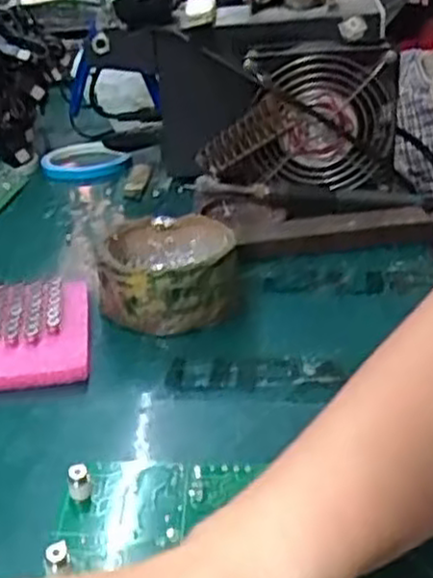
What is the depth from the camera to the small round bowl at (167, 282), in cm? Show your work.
Opposite edges: (96, 274), (237, 274)
Actual size parallel to the image plane ≈ 9.1 cm
Size in pixels = 237 − 96 = 141 px
Focal length ≈ 760 px
Depth = focal length × actual size ÷ size in pixels = 760 × 9.1 ÷ 141 = 49.0 cm
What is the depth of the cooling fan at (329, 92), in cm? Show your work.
Opposite edges: (249, 62), (398, 62)
Actual size parallel to the image plane ≈ 11.8 cm
Size in pixels = 398 − 249 = 149 px
Depth = focal length × actual size ÷ size in pixels = 760 × 11.8 ÷ 149 = 60.2 cm
